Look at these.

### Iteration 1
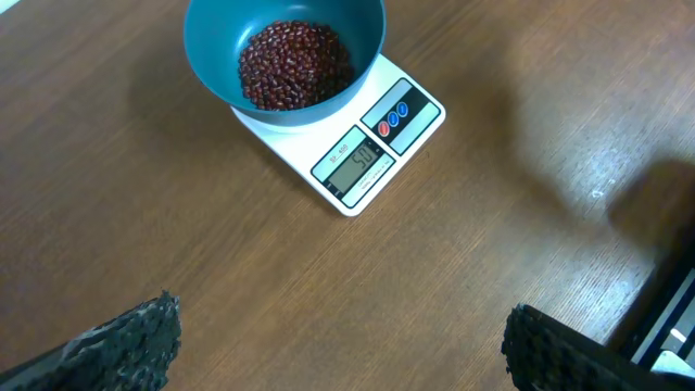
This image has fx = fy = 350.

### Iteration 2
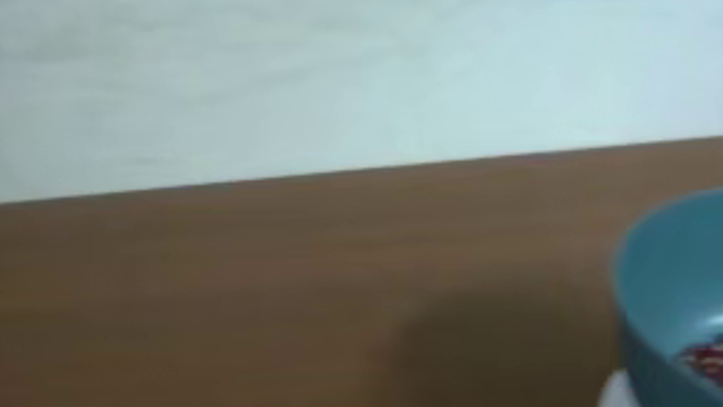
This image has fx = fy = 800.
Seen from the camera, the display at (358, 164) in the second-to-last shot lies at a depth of 0.348 metres.
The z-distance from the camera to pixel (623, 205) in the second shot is 0.585 metres.
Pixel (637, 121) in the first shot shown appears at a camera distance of 0.376 metres.
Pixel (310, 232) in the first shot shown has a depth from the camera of 0.350 metres.
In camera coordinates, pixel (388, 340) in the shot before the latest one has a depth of 0.324 metres.
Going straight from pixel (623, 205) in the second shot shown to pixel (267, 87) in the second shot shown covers 0.263 metres.
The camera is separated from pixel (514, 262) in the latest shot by 0.524 metres.
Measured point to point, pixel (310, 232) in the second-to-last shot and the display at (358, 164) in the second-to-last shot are 0.083 metres apart.
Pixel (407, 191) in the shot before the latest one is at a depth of 0.359 metres.
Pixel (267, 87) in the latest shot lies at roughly 0.596 metres from the camera.
